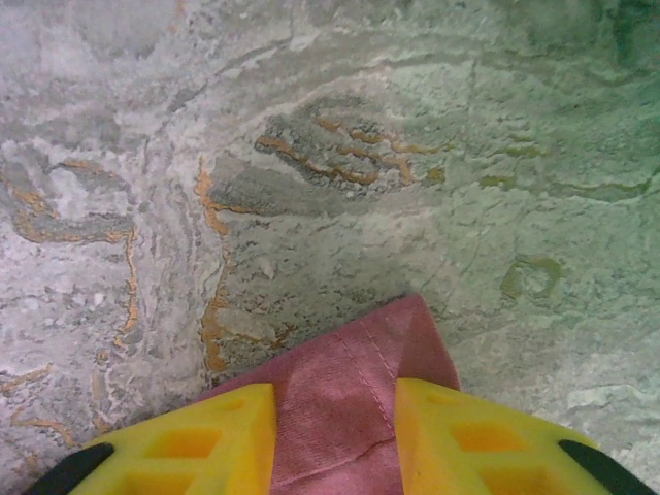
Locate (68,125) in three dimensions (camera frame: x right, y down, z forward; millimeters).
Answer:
(-54, -25, 82)

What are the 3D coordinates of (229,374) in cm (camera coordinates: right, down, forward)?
(-2.4, 3.0, 9.4)

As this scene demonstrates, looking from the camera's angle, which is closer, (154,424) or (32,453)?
(154,424)

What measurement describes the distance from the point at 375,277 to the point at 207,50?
6.0 centimetres

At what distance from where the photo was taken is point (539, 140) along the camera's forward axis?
0.289 ft

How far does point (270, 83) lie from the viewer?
8.3 centimetres

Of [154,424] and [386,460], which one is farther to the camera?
[386,460]

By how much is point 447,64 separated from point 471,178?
0.025 meters

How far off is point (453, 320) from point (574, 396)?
0.127ft

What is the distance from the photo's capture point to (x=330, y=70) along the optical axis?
0.083 metres

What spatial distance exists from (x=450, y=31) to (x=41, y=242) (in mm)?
98

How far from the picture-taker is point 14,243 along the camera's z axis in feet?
0.282

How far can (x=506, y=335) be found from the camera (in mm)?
96

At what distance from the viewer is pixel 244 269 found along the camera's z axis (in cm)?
9.0

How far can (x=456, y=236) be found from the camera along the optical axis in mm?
91

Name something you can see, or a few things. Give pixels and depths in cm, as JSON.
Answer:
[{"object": "maroon t-shirt", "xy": [361, 361], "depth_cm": 9.2}]

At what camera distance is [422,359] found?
9.3cm

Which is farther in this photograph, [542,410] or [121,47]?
[542,410]
